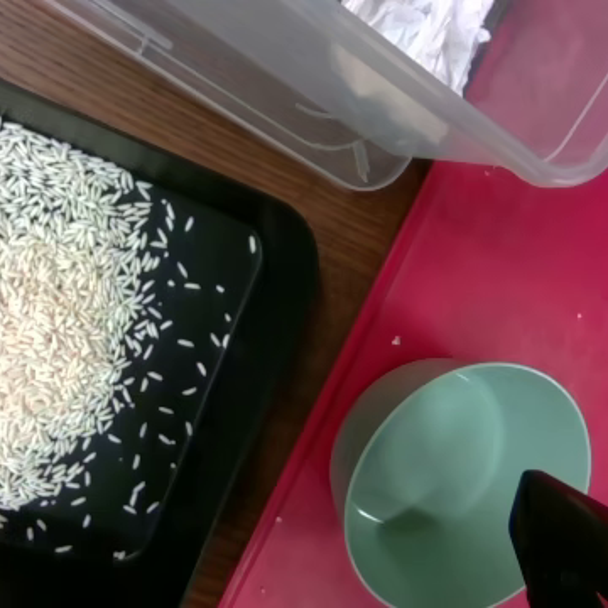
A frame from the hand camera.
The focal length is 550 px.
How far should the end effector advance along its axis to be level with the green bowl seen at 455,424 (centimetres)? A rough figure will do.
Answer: 15 centimetres in the pointing direction.
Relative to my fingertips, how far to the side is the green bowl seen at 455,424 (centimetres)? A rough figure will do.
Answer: About 10 centimetres to the right, I think.
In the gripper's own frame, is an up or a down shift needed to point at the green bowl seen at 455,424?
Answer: Move down.
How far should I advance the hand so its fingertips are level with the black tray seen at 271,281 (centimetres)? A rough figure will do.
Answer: The black tray seen at 271,281: 14 centimetres.
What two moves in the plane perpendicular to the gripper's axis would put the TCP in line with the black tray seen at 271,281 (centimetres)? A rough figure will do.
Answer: Go 1 centimetre to the right and 2 centimetres down.
